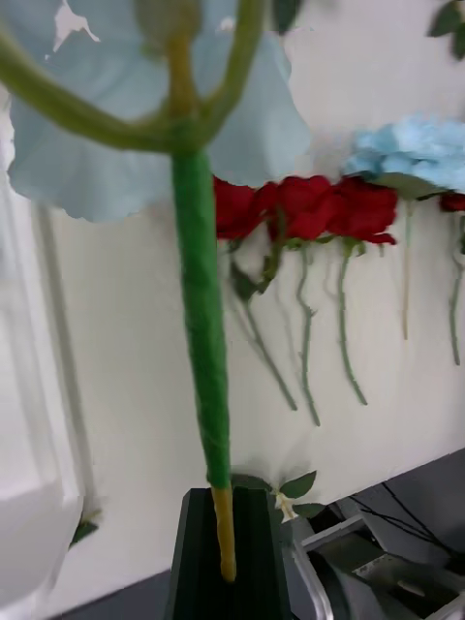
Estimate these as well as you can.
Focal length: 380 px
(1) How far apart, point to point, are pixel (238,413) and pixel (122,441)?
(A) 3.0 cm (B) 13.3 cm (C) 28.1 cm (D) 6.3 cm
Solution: B
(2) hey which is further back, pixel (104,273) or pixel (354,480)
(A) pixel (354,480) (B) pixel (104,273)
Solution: A
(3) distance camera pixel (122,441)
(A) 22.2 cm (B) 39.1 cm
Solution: B
